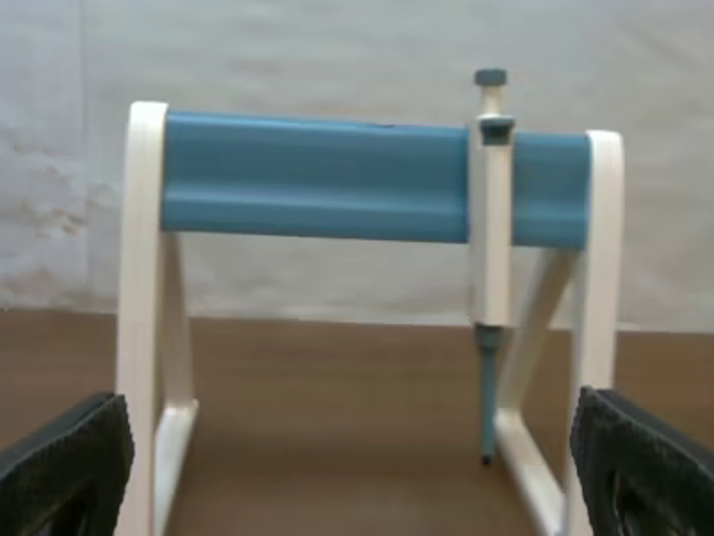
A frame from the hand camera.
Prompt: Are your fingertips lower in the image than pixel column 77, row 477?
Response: no

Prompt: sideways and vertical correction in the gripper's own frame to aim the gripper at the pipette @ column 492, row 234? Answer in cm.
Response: right: 7.5 cm; down: 9.2 cm

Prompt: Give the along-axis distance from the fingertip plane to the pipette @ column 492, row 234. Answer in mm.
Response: 219 mm

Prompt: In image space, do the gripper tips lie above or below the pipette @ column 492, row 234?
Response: below

